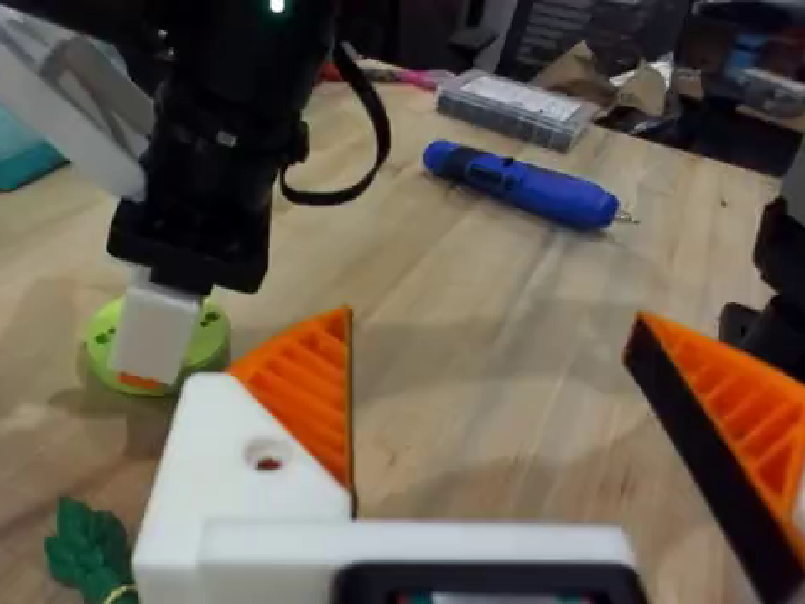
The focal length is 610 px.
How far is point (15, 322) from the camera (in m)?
0.407
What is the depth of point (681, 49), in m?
1.614
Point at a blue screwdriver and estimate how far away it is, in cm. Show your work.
Location: (544, 192)
Edge pixels: (424, 159), (631, 219)
Size in pixels = √((631 - 424)² + (219 - 159)²) = 216 px
Real size ≈ 23.1 cm
Distance from the camera = focal length × real size / size in pixels = 610 × 23.1 / 216 = 65.2 cm
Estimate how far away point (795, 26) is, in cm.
146.9
